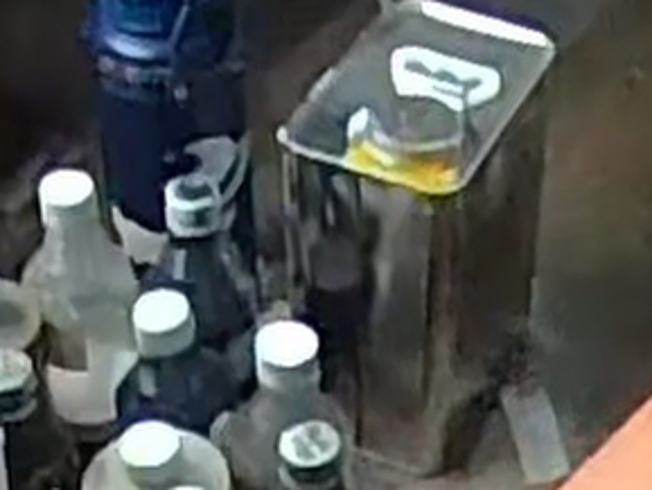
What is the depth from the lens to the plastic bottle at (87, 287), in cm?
101.7
